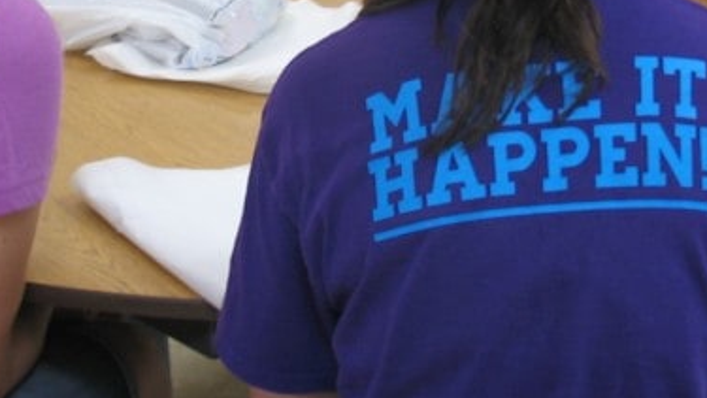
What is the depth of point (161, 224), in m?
1.86
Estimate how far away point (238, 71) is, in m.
2.33
